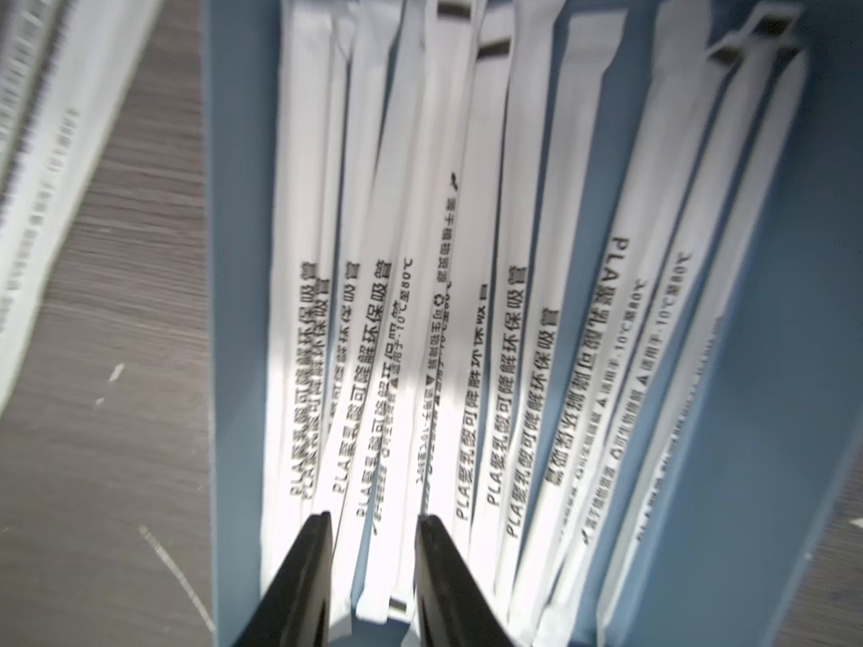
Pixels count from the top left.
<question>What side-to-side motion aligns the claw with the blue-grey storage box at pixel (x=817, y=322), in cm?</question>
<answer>13 cm to the right</answer>
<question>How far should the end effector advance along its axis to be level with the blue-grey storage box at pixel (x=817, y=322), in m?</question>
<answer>0.04 m</answer>
